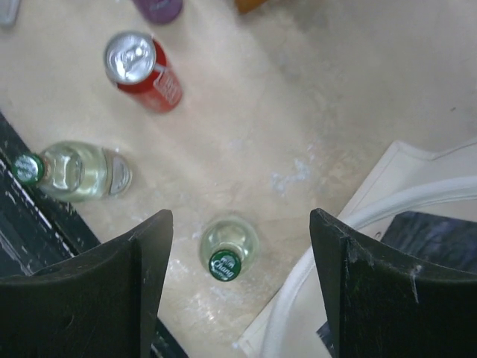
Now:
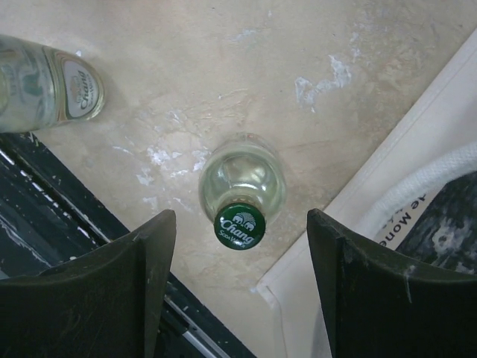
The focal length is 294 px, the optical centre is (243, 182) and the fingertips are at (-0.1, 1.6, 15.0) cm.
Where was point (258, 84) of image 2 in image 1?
[243, 175]
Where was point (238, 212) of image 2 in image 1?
[224, 255]
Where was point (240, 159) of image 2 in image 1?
[228, 227]
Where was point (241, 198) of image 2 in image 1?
[227, 248]
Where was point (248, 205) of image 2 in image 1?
[231, 252]
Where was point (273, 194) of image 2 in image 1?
[251, 251]
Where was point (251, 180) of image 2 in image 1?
[235, 241]
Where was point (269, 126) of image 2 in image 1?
[250, 206]
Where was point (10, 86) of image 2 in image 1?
[81, 173]
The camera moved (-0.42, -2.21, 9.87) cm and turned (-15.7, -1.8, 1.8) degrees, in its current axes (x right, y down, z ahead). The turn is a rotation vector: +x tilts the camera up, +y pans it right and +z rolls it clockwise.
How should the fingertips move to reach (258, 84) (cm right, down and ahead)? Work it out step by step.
Same point in image 1: (243, 175)
Lens distortion: small
With the camera's turn undone = (243, 175) rotated by (15.7, 1.8, -1.8) degrees = (251, 92)
Disparity in y = 92 - 84 = 8 px, too small to triangulate
Depth ~ 29.1 cm
Right of the camera = (x - centre x) * depth / focal length = (258 - 243) * 29.1 / 294 = 1.5 cm
Down from the camera = (y - centre y) * depth / focal length = (84 - 182) * 29.1 / 294 = -9.7 cm
Offset = (right, down, depth) - fingertips = (1.5, -9.7, 29.1) - (-0.1, 1.6, 15.0) = (1.6, -11.3, 14.1) cm
Between the fingers? no
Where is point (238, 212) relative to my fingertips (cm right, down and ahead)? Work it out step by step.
Same point in image 1: (224, 255)
Lens distortion: small
With the camera's turn undone = (224, 255) rotated by (15.7, 1.8, -1.8) degrees = (235, 173)
Disparity in y = 173 - 212 = -39 px
Pixels from centre = 173 - 182 = -9 px
Depth = (focal length * move down - pixels from centre * move ahead) / disparity = (294 * (-2.21) - (-9) * 9.87) / (-39) = (-649.74 - (-88.83)) / (-39) = -560.91 / (-39) = 14.4 cm
Right of the camera = (x - centre x) * depth / focal length = (238 - 243) * 14.4 / 294 = -0.2 cm
Down from the camera = (y - centre y) * depth / focal length = (212 - 182) * 14.4 / 294 = 1.5 cm
Offset = (right, down, depth) - fingertips = (-0.2, 1.5, 14.4) - (-0.1, 1.6, 15.0) = (-0.1, -0.1, -0.6) cm
Between the fingers? yes
